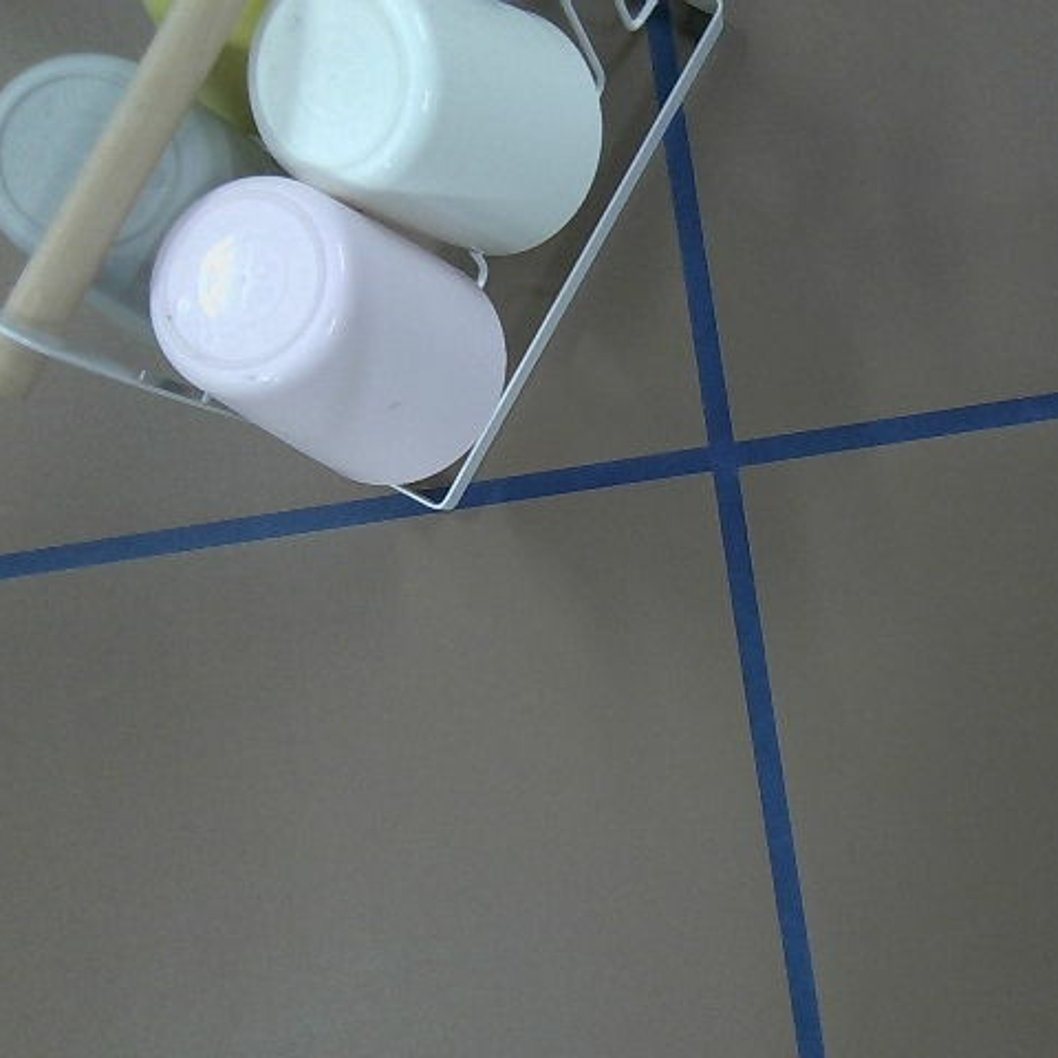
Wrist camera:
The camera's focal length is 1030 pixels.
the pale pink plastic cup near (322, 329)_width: 62 mm
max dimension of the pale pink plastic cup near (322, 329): 100 mm
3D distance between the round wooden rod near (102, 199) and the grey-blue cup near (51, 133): 33 mm
